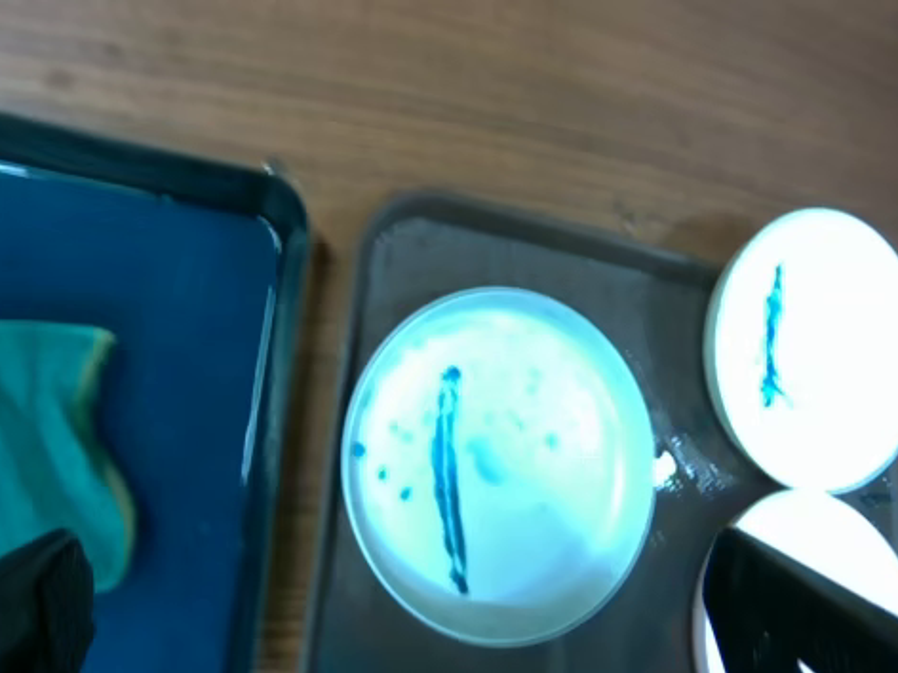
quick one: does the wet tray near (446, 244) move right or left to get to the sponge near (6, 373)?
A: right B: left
B
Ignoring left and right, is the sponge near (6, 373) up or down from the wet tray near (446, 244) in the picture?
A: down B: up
A
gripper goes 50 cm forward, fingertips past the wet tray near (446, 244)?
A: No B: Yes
B
